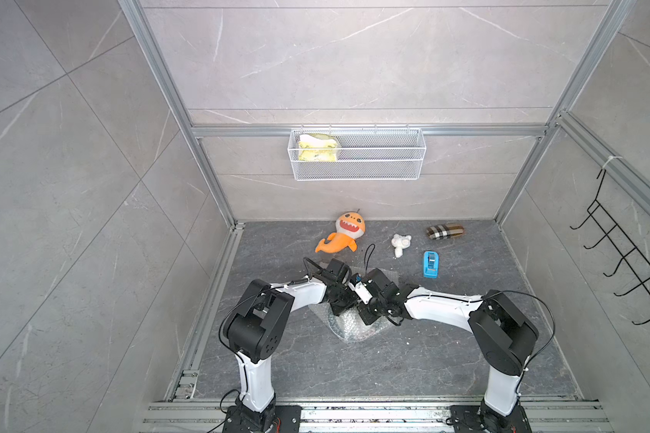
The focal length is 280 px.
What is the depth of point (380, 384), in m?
0.809
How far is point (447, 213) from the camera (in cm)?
123.8
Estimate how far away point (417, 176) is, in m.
0.959
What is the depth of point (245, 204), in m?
1.201
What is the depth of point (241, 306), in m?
0.532
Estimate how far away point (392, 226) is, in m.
1.209
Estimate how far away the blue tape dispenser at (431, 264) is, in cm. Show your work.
Actual size ≈ 10.9 cm
Edges: (431, 250), (431, 278)
Size in the image = 278 - 250 = 28 px
Depth = focal length * actual size / size in the image = 280 * 10.9 / 28 = 109.0 cm
